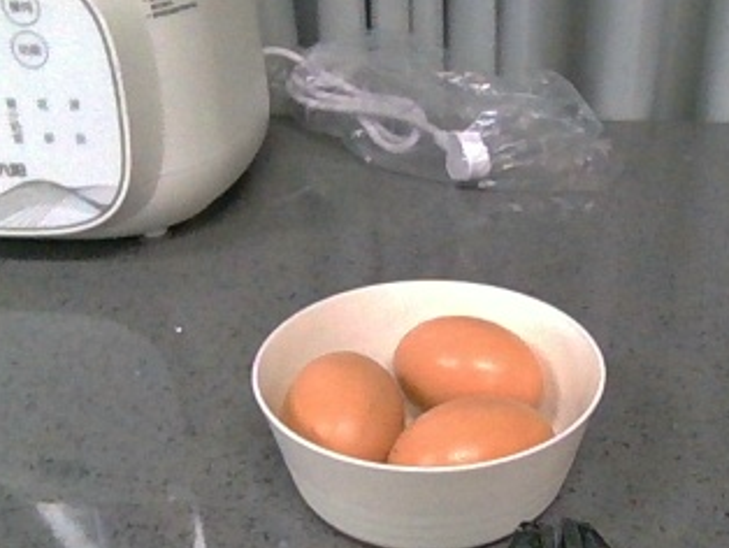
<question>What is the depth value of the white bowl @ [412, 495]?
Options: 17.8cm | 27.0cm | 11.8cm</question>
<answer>27.0cm</answer>
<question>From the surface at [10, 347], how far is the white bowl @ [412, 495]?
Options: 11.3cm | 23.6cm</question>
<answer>23.6cm</answer>
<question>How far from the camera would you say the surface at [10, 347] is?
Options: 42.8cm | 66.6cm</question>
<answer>42.8cm</answer>
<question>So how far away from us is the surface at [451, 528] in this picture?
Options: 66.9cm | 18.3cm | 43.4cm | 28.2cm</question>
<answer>28.2cm</answer>
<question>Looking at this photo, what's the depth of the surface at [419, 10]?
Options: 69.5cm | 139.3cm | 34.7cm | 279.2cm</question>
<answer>69.5cm</answer>
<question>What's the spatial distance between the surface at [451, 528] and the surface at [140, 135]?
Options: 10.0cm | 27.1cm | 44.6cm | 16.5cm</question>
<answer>27.1cm</answer>
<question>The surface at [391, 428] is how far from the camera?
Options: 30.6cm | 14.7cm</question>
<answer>30.6cm</answer>
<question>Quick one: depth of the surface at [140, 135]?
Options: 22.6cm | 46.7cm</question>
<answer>46.7cm</answer>
